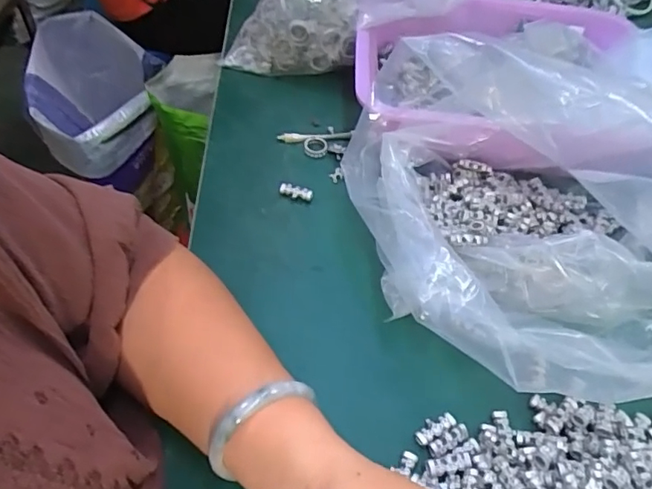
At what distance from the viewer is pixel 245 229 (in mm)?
449

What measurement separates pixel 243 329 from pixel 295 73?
0.34 m

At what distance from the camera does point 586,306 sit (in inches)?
15.71

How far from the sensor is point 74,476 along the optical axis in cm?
22.9

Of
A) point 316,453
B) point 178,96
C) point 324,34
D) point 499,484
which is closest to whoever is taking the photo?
point 316,453

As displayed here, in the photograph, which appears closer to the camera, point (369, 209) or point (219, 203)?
point (369, 209)

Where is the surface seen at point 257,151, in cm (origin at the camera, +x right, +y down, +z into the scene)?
(-6.7, -9.2, 50.9)

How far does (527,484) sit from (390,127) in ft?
0.93

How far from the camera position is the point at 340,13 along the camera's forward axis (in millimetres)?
523

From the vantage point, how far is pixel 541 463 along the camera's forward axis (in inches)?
12.85

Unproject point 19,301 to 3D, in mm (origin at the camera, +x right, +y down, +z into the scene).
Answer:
(-142, 26, 239)

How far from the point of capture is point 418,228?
0.38 meters

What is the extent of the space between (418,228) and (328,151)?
0.540ft

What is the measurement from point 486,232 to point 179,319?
0.24 m

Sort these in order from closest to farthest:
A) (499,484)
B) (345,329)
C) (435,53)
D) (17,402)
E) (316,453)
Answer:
(17,402)
(316,453)
(499,484)
(435,53)
(345,329)

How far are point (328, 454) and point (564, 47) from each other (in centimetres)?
48.3

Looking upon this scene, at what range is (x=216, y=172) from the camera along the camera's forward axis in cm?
48.6

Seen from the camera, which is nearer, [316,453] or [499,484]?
[316,453]

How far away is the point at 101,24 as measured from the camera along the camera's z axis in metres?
0.87

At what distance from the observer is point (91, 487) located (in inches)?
9.26

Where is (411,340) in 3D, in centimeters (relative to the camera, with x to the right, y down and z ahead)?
(6.9, 7.7, 41.4)

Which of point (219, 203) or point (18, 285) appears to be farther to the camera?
point (219, 203)

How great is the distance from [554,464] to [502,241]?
15.8cm
